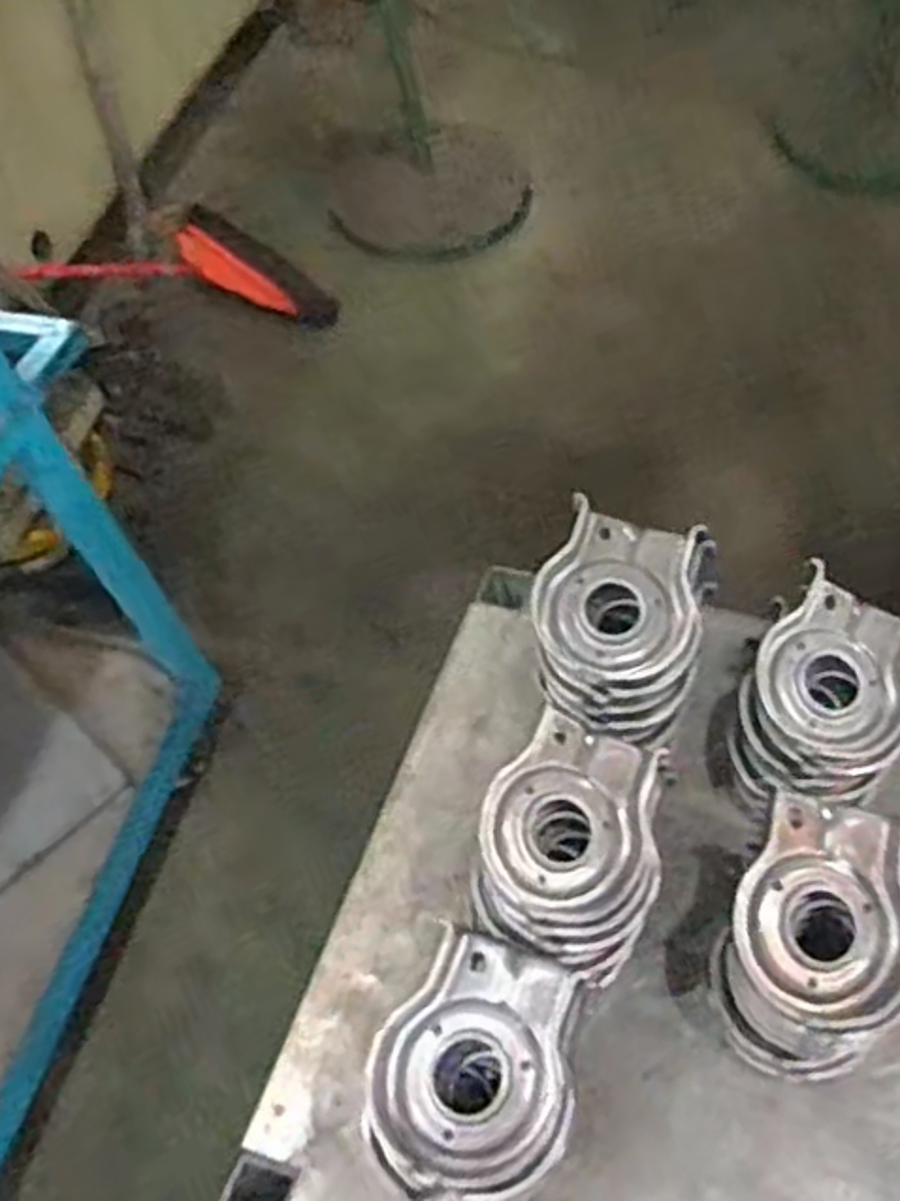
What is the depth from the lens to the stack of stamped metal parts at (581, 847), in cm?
67.6
